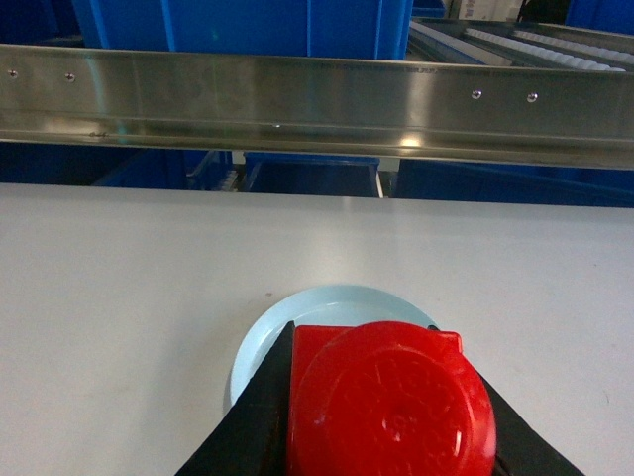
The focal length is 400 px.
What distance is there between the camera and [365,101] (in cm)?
40.6

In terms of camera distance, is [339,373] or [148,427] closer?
[339,373]

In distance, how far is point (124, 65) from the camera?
0.39 meters

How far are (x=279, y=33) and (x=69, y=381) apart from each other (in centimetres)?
35.9

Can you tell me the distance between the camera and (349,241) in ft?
1.51

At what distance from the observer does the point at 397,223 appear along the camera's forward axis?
0.49 metres

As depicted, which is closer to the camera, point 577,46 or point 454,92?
point 454,92

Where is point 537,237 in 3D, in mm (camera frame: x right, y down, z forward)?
(261, -12, 486)

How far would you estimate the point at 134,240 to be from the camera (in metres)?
0.45

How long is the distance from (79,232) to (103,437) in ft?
0.86

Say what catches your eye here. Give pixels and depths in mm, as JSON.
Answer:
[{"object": "pale blue plate", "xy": [327, 302], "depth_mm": 372}, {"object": "red block", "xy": [386, 402], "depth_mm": 62}]

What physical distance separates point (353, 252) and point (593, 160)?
28.9 centimetres

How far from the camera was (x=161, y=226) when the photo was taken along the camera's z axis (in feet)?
1.54

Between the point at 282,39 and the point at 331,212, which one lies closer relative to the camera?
the point at 282,39

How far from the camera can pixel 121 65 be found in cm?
39.0

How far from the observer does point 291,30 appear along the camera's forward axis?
0.38 metres

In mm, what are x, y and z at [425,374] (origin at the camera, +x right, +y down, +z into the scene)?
(16, 20, 62)

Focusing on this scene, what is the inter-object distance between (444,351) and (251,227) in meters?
0.42
